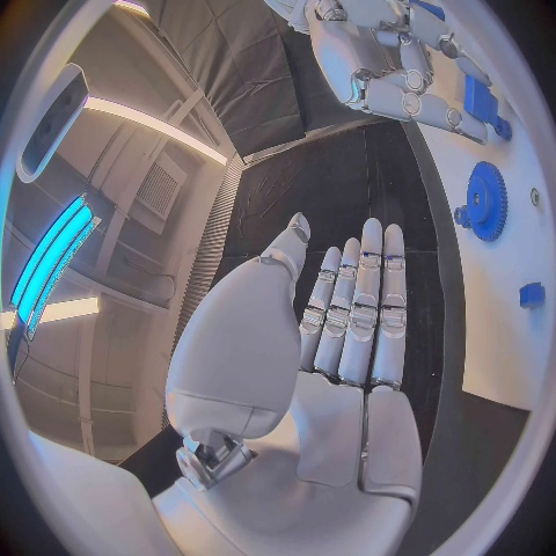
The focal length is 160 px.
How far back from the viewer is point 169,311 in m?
1.46

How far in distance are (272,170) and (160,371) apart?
6.278 ft

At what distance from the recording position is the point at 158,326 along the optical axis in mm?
1365

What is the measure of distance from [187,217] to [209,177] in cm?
55.0

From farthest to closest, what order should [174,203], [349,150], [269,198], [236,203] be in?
[174,203] > [236,203] > [269,198] > [349,150]

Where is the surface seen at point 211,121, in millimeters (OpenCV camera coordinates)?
(-1054, -1898, 1789)

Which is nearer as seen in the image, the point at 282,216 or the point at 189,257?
the point at 282,216

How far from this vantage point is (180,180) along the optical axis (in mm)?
1606

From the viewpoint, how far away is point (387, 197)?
0.64m

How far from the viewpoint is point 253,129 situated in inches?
39.91

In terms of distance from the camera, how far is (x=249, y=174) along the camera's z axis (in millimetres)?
1302

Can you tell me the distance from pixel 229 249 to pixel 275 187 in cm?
50.6

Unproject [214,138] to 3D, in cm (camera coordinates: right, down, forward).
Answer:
(-102.8, -173.3, 194.9)

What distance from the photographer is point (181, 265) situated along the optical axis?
5.072ft

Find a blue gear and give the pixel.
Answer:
(484,200)

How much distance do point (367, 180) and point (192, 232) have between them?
179.7 cm

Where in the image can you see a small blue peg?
(532,295)

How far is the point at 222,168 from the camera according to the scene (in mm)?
1848

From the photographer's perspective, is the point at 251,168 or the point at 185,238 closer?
the point at 251,168
